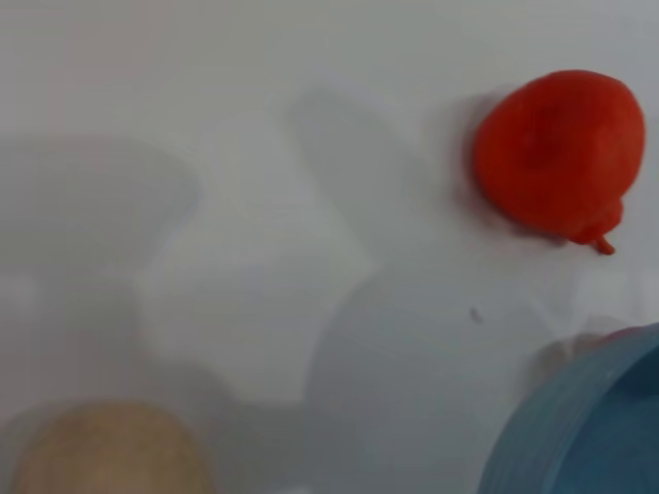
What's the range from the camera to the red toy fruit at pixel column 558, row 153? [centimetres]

29.1

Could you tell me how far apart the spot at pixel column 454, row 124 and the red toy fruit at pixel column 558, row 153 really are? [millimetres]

60

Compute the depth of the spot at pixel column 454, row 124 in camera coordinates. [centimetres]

33.1

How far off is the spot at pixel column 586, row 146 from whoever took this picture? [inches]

11.2

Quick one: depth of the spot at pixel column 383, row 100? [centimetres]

31.7

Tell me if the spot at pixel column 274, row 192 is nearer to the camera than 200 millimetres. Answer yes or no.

No

